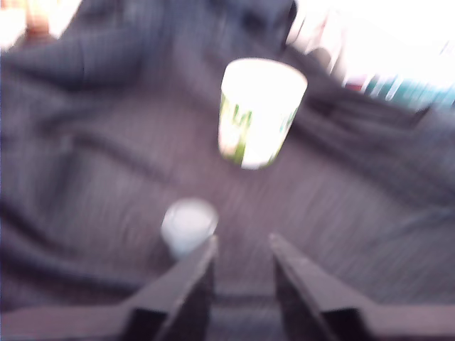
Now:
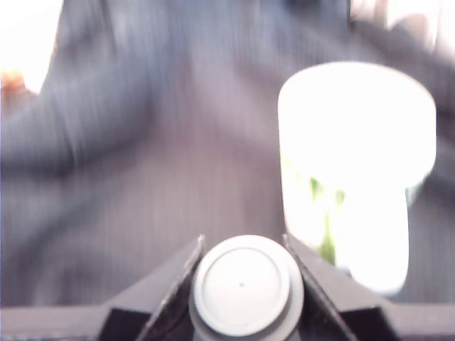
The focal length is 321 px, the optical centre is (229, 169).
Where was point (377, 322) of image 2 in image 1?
on the gripper
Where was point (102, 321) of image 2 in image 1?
on the gripper
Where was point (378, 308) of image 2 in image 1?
on the gripper
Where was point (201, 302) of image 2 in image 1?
moved
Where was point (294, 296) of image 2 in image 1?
moved
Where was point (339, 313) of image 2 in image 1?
on the gripper
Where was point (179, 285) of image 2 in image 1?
on the gripper
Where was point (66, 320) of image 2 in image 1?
on the gripper
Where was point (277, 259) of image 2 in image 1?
moved
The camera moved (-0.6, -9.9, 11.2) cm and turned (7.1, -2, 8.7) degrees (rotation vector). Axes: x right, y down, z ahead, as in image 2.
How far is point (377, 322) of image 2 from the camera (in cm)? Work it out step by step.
In image 1: it moves with the camera, so can't triangulate
Depth by eye ≈ 6.0 cm
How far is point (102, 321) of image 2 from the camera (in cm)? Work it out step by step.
In image 1: it moves with the camera, so can't triangulate
Depth by eye ≈ 5.6 cm
